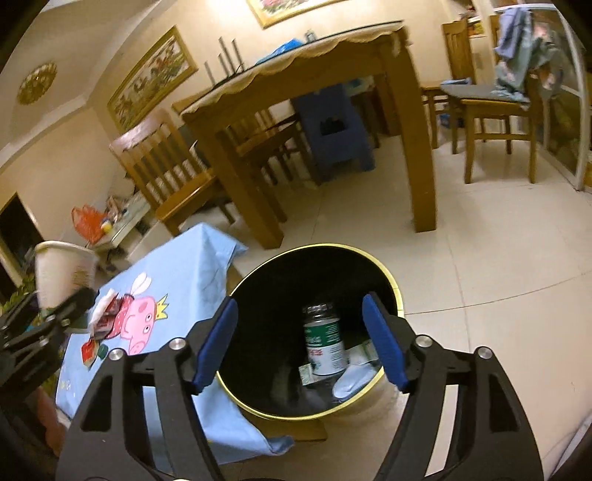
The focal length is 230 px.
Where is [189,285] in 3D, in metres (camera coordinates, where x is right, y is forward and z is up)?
(-0.175, 0.327, -0.076)

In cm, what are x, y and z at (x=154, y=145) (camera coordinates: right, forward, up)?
(-85.3, 106.4, 54.3)

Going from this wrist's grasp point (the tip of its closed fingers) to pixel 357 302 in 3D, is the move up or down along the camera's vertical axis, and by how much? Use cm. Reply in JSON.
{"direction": "down", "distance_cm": 6.5}

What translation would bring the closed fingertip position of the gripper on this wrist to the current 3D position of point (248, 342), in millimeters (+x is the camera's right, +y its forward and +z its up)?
(-84, 202, -131)

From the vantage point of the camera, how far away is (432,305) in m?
0.619

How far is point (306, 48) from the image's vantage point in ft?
1.611

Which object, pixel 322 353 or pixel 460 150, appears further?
pixel 460 150

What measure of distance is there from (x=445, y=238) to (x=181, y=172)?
1437mm

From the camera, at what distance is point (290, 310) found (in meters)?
0.389

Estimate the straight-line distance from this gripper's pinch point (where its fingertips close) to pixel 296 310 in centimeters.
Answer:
27.8

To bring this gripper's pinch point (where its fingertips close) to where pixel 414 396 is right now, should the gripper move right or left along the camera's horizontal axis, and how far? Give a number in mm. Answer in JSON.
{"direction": "right", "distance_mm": 32}

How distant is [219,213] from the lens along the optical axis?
173.8cm

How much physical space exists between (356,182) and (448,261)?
79.7 cm

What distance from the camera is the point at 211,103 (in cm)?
66.1

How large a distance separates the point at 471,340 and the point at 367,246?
57.0 cm

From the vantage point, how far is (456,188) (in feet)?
3.080

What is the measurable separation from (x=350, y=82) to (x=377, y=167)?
23.25 inches

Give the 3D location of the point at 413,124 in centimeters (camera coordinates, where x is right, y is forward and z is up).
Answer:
(34.7, 57.1, 34.5)

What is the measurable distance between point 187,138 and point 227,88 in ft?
2.673

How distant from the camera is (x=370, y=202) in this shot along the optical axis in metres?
1.147

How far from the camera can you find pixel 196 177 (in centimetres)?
119.4

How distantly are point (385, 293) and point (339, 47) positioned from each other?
640 mm

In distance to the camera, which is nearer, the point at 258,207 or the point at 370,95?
the point at 258,207

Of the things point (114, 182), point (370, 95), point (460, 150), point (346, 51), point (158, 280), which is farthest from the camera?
point (114, 182)

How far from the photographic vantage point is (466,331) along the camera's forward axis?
49.6 centimetres

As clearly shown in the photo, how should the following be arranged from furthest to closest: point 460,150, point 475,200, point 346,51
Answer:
1. point 460,150
2. point 475,200
3. point 346,51

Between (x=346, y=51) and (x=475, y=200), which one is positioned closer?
(x=346, y=51)
